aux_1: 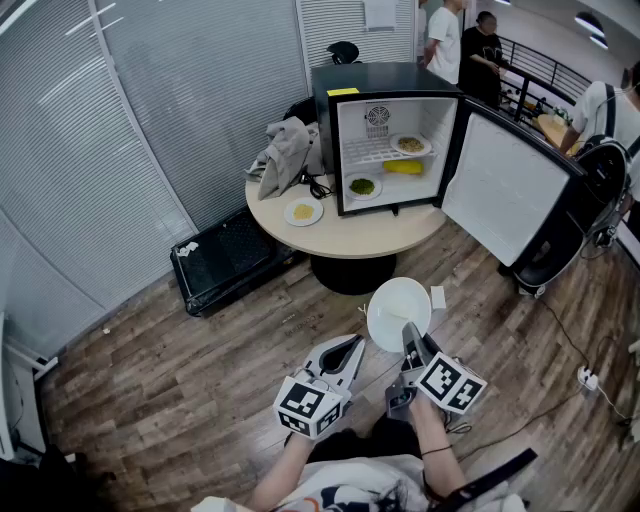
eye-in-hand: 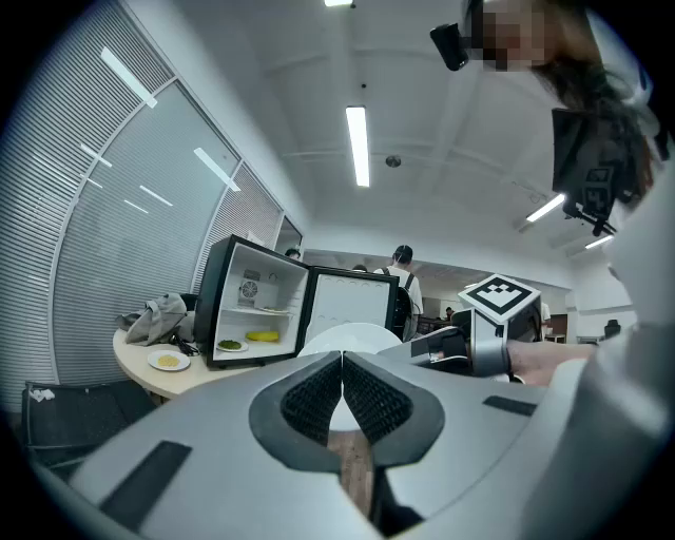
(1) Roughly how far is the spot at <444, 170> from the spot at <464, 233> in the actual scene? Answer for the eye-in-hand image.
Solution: Looks like 4.4 feet.
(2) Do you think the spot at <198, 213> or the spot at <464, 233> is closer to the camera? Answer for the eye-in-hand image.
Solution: That's the spot at <198, 213>.
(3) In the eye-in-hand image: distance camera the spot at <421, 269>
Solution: It's roughly 12.1 feet from the lens.
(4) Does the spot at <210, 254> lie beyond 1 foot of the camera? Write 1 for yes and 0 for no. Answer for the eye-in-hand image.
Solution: 1
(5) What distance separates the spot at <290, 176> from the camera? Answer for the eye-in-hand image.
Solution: About 8.1 feet.
